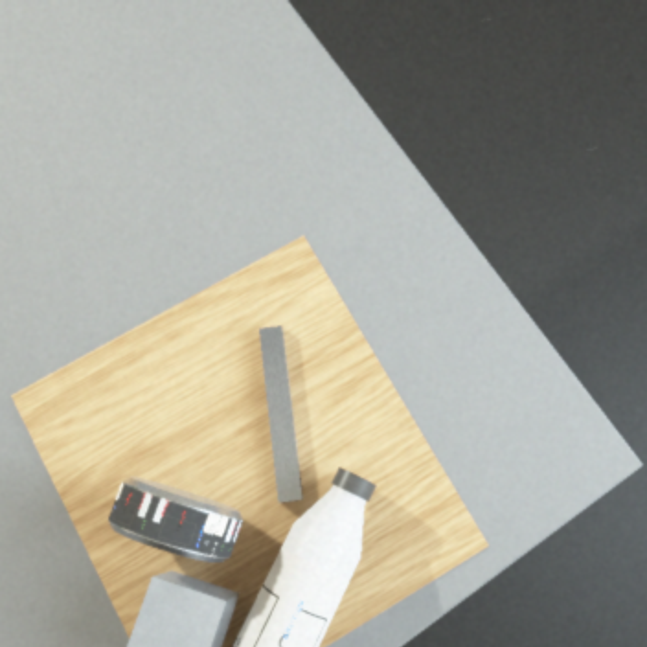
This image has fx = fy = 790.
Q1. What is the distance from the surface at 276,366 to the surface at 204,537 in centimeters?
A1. 14 centimeters

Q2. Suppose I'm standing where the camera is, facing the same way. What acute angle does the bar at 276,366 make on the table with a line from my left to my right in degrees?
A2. 83 deg

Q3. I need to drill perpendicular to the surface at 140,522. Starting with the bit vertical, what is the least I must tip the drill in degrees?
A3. 17 deg

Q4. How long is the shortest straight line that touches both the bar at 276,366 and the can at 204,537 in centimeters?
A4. 3 centimeters

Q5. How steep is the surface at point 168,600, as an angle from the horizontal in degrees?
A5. 0 deg

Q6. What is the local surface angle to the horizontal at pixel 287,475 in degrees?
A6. 1 deg

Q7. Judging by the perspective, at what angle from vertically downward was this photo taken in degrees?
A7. 14 deg

